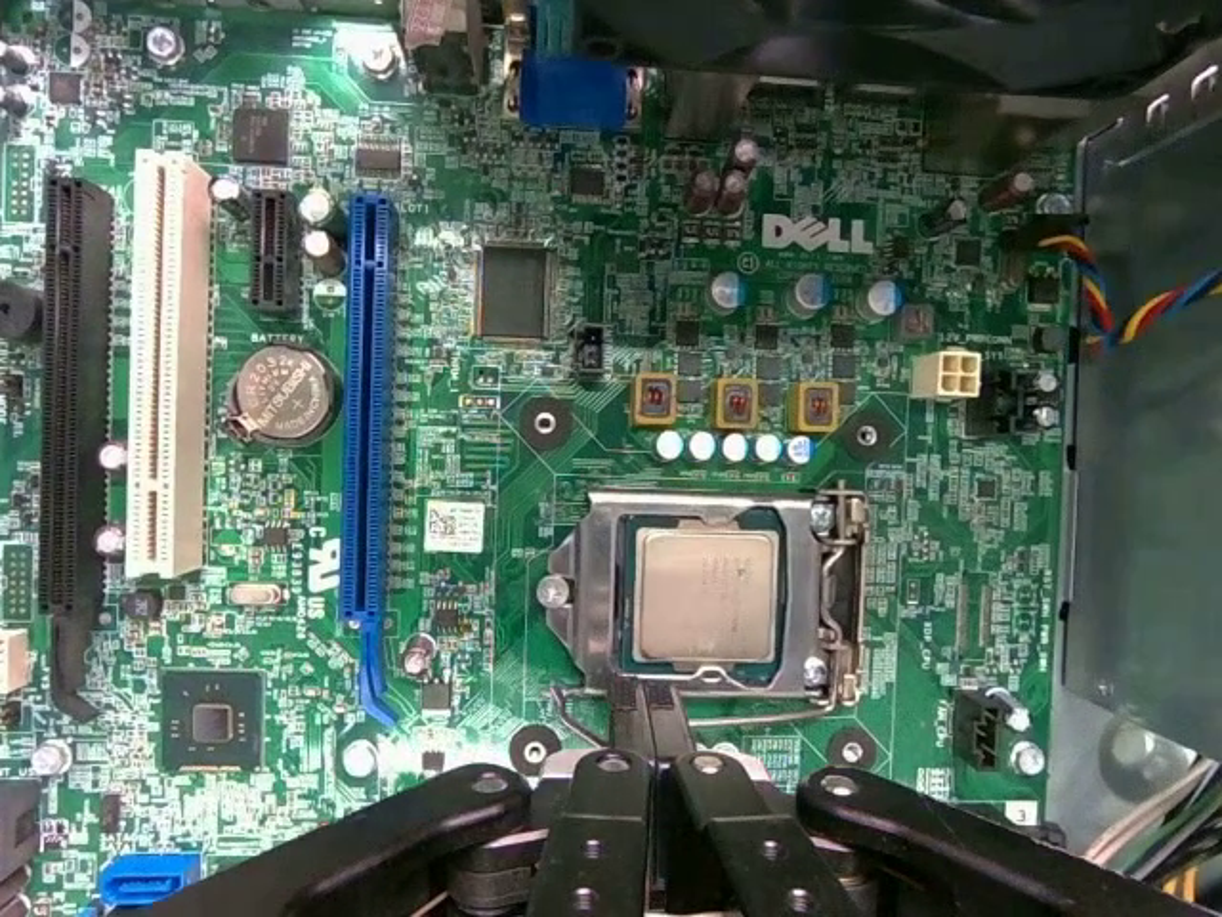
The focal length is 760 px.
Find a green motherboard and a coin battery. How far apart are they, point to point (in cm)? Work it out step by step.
Green motherboard: at (632, 342), depth ~ 17.3 cm
Coin battery: at (279, 398), depth ~ 16.1 cm
Difference in the image plane ~ 7.7 cm
Depth difference = 17.3 - 16.1 = 1.2 cm
Straight-line distance = sqrt(difference in the image plane**2 + depth difference**2) = sqrt(7.7**2 + 1.2**2) = 7.8 cm
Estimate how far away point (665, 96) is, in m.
0.161
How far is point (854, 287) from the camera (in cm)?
17.7
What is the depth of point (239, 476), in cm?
16.7
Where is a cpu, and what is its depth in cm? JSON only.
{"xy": [707, 593], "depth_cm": 17.0}
